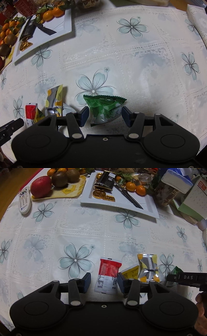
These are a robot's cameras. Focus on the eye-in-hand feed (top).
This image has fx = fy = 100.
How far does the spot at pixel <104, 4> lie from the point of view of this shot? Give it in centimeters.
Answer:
22.6
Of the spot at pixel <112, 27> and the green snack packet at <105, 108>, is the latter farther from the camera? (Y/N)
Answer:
N
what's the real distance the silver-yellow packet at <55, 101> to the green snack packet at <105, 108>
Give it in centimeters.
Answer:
9.6
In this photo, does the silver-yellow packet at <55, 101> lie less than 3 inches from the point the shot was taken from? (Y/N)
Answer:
N
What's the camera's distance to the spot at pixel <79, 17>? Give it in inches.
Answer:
8.7
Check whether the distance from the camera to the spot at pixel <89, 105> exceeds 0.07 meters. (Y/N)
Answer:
Y
